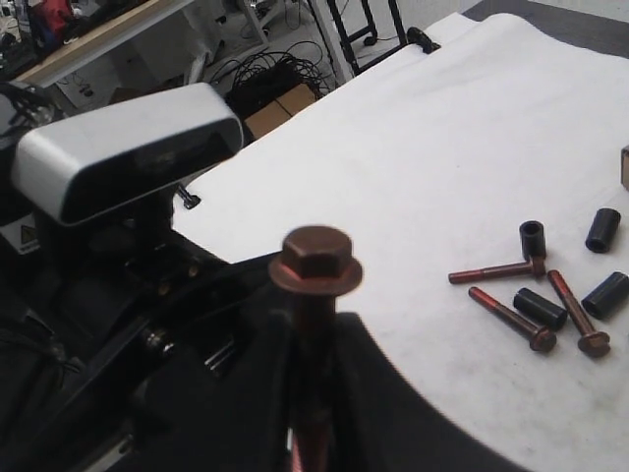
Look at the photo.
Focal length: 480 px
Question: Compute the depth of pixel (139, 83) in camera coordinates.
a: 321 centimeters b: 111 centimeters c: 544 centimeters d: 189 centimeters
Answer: a: 321 centimeters

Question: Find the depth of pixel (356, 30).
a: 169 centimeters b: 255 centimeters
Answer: b: 255 centimeters

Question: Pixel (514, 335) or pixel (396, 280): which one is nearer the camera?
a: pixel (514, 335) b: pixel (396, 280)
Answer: a: pixel (514, 335)

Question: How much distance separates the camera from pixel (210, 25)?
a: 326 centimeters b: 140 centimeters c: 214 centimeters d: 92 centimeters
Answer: a: 326 centimeters

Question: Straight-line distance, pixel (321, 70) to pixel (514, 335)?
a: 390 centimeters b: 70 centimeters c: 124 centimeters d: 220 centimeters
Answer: d: 220 centimeters

